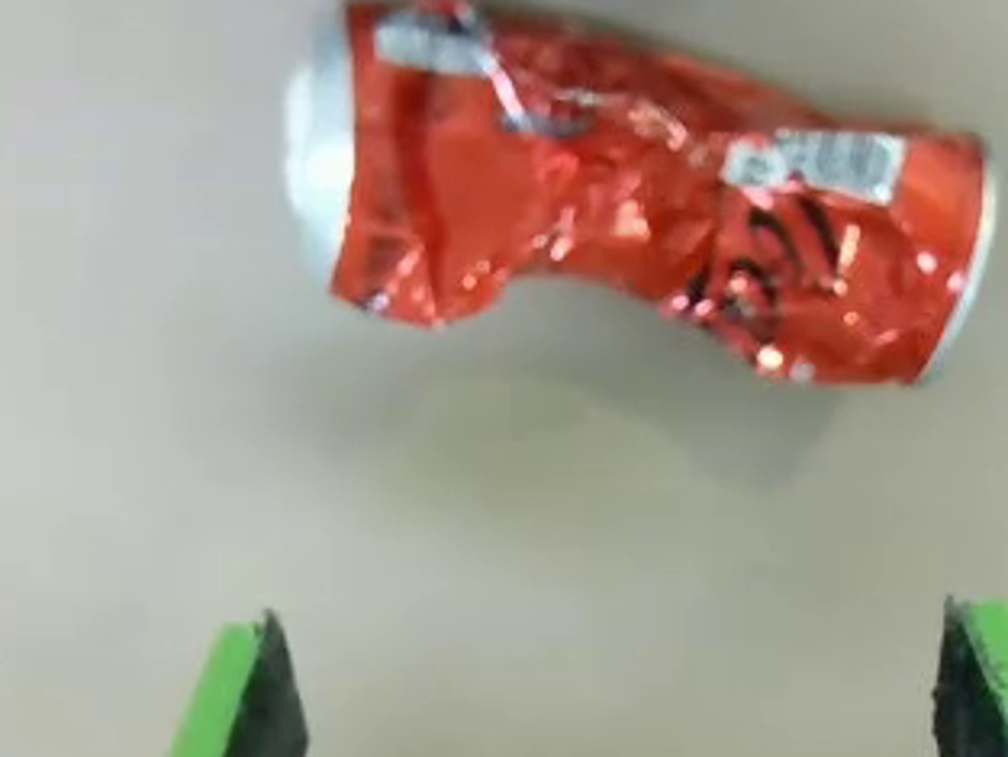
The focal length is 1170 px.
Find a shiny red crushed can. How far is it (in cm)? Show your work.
Pixel: (648, 191)
Endpoints: (284, 129), (982, 269)
Span in pixels = √((982 - 284)² + (269 - 129)²) = 712 px
Actual span ≈ 12.2 cm
Depth = focal length · actual span / span in pixels = 1170 · 12.2 / 712 = 20.0 cm
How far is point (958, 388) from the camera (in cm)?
25.3
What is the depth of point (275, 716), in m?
0.127
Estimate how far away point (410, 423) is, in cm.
24.6
